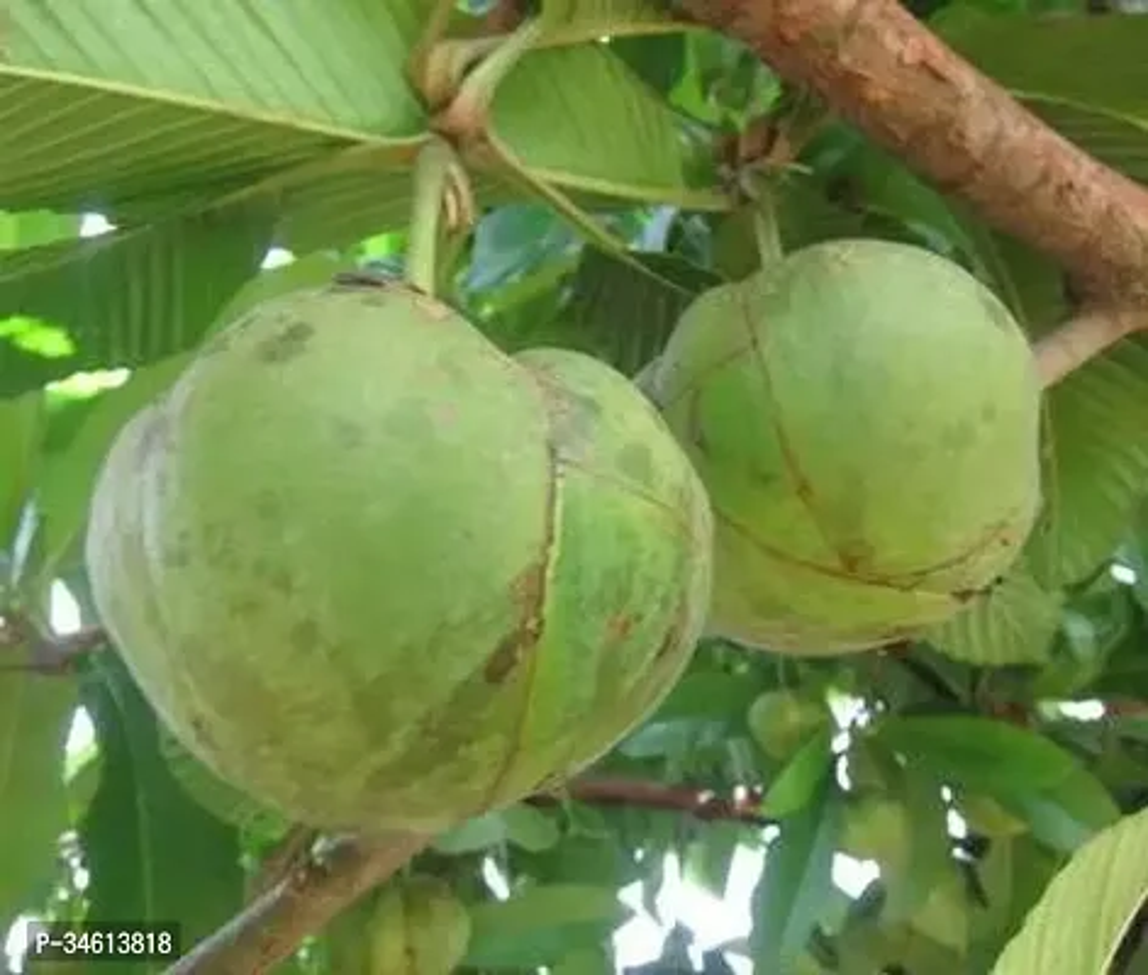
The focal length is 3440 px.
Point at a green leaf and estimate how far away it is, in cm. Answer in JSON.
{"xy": [149, 825], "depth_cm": 97.5}
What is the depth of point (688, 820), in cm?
118.6
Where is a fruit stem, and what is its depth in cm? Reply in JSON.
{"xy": [432, 208], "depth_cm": 64.0}
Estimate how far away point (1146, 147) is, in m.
0.786
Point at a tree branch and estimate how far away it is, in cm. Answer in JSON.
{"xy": [664, 798], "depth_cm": 116.4}
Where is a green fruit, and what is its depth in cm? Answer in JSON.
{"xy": [396, 559], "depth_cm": 56.6}
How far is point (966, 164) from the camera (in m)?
0.704
